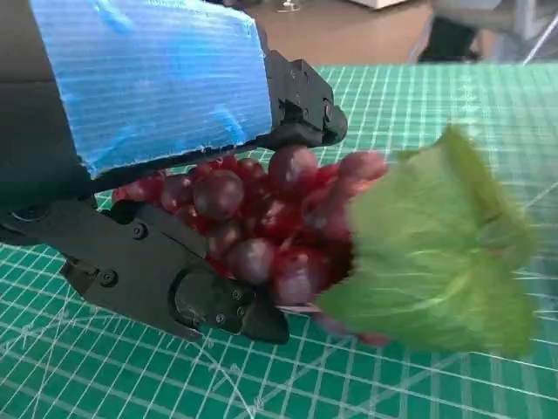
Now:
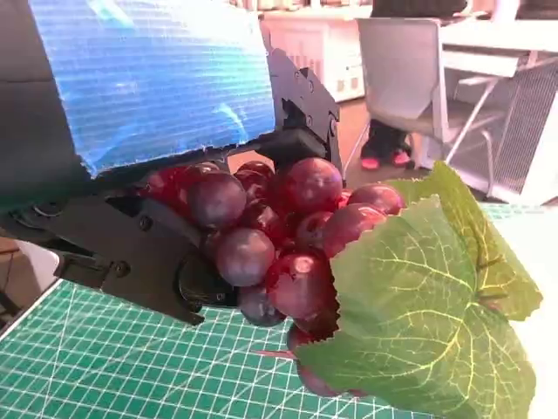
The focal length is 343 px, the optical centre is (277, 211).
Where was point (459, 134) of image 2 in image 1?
[547, 27]
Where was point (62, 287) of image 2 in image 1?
hidden
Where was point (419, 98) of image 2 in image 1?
out of view
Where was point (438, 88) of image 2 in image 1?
out of view
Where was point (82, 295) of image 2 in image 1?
hidden
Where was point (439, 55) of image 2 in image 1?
out of view
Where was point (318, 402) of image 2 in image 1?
hidden
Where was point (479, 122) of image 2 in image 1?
out of view
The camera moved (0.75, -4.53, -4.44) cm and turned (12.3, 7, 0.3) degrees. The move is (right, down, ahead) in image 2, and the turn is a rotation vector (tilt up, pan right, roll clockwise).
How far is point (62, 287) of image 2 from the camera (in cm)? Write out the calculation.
In image 1: hidden, so can't triangulate
Depth by eye ≈ 27.6 cm
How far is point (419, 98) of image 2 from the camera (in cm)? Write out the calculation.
In image 1: out of view, so can't triangulate
Depth by eye ≈ 143.7 cm
